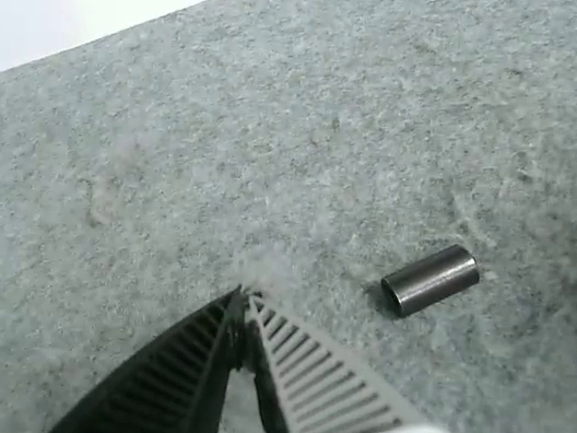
Query: Which is closer to the camera if you compare pixel <386, 337> and pixel <83, 0>?
Result: Looks like pixel <386, 337>.
Query: What depth would a depth sensor at the camera report for pixel <78, 38>, in mm?
Result: Approximately 409 mm.
Query: Which is further into the scene, pixel <232, 401> or pixel <54, 283>?
Result: Pixel <54, 283> sits farther back.
